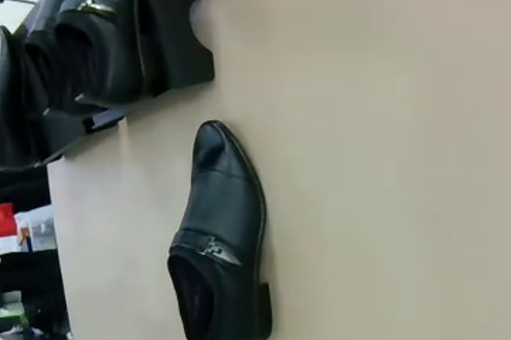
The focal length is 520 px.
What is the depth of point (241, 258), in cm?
55.4
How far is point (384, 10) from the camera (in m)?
0.447
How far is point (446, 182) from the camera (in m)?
0.427
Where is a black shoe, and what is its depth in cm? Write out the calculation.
Location: (217, 247)
Edge pixels: (174, 240), (262, 235)
Apparent size = √((262 − 174)² + (240 − 235)²) = 88 px
Physical size ≈ 9.7 cm
Distance from the camera = focal length × physical size ÷ apparent size = 520 × 9.7 ÷ 88 = 57.3 cm
